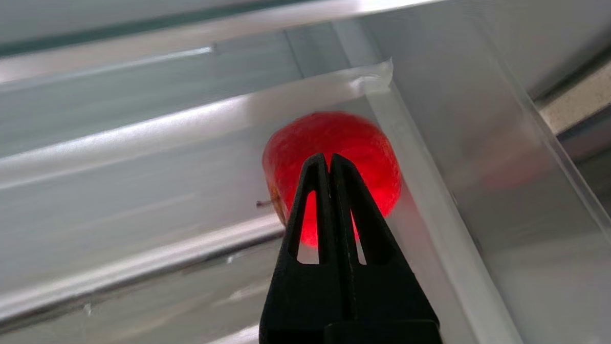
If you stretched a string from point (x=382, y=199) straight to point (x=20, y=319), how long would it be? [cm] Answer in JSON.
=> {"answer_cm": 29.2}
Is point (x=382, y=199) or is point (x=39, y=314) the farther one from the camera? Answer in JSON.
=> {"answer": "point (x=39, y=314)"}
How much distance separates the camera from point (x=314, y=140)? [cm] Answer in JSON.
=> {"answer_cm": 16.8}
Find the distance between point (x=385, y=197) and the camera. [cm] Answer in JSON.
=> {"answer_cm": 16.3}
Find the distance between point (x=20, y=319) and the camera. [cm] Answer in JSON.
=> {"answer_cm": 25.1}
